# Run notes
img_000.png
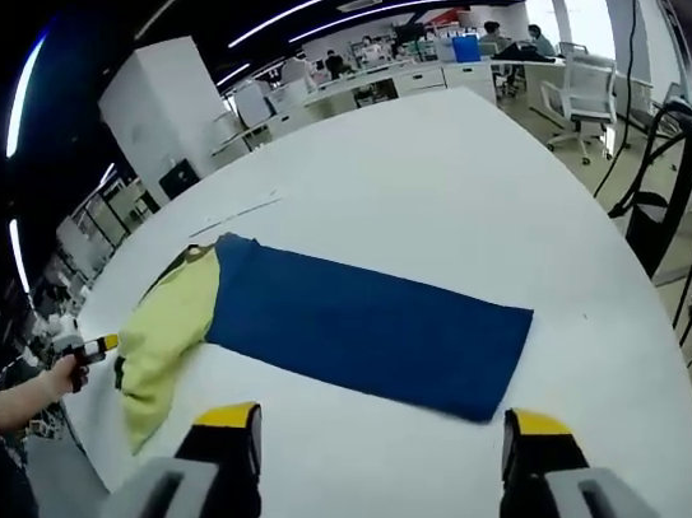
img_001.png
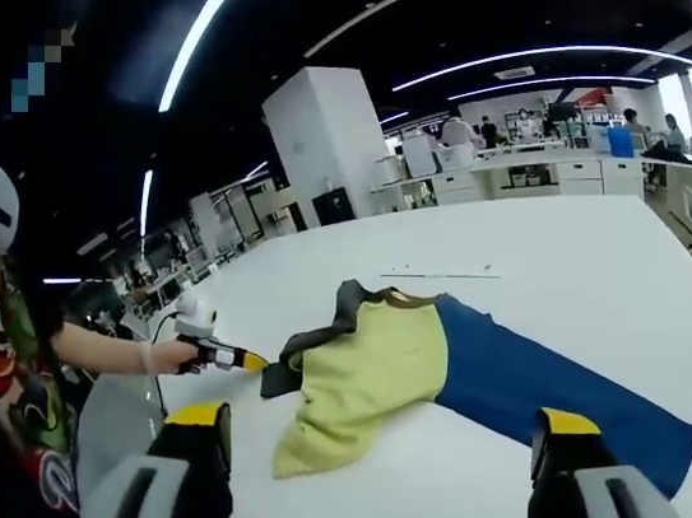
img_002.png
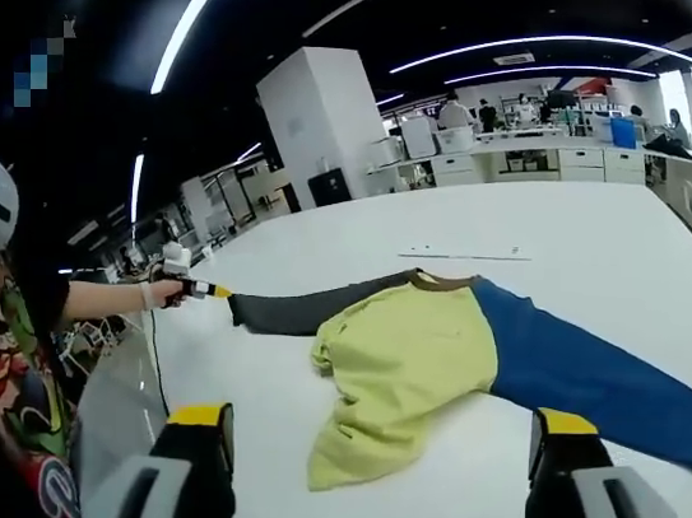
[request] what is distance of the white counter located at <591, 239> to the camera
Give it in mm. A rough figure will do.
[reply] 362
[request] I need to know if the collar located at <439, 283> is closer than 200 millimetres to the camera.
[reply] No
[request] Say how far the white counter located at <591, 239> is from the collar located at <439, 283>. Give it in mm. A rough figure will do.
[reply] 342
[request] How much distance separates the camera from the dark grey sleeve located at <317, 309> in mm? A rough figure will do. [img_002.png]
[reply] 507
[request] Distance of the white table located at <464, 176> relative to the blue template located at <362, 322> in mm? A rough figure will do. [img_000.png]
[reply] 230
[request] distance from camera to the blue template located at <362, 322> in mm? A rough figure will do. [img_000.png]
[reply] 211
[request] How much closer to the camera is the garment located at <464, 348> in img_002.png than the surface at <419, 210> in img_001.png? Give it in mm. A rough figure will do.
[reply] 819
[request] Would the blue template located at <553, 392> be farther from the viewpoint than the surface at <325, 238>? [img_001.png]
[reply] No
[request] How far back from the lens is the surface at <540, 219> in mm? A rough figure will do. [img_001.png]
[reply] 589
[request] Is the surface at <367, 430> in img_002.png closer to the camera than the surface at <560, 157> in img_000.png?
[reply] Yes
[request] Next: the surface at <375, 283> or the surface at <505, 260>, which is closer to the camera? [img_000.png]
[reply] surface at <505, 260>
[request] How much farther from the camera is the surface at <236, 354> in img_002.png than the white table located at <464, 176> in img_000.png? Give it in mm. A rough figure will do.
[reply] 165
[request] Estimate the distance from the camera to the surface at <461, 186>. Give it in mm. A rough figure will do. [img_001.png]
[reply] 2174
